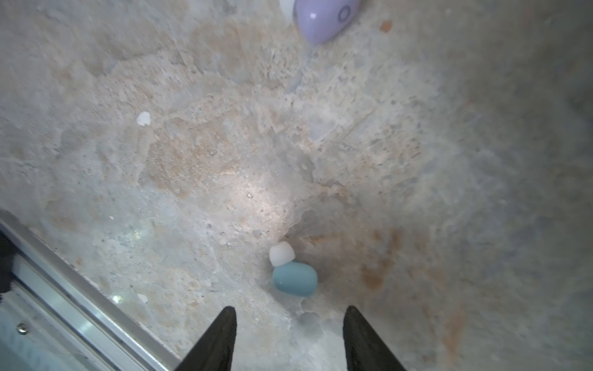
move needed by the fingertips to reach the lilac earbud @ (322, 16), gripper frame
Go 1.3 cm right, 10.7 cm up and 2.4 cm forward.
